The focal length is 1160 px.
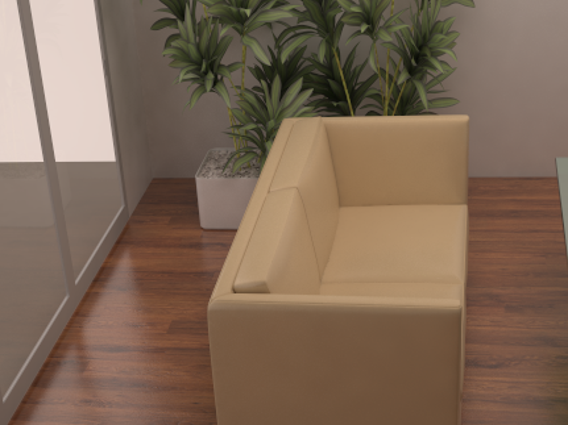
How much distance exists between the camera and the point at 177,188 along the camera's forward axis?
6.93 meters

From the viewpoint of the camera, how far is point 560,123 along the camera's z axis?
6603mm

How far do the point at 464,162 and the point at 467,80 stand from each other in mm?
1167

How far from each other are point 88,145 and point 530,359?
2.38m

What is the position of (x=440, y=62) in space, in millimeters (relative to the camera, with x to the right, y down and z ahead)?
(757, -731, 5907)

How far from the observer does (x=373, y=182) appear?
560 centimetres

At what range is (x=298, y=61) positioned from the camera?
637 centimetres

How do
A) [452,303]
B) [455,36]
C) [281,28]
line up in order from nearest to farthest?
1. [452,303]
2. [455,36]
3. [281,28]

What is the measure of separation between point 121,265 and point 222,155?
3.07 ft

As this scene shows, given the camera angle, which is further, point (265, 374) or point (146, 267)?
point (146, 267)

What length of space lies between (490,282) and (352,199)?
768 millimetres

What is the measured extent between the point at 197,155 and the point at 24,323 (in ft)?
7.39

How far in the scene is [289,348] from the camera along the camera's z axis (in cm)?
410

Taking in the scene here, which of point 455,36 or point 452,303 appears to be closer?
point 452,303

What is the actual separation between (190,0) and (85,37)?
0.96m

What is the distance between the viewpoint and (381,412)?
4.16 meters

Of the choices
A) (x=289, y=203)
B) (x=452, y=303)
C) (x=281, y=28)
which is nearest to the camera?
(x=452, y=303)

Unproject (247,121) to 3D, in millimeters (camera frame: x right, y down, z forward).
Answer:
(-201, -481, 6244)

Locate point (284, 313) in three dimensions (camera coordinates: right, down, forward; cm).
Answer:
(0, 35, 404)

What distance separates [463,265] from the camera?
5.03 meters

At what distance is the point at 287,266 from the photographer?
434 cm

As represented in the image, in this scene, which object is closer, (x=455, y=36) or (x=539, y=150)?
(x=455, y=36)

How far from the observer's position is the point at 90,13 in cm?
588
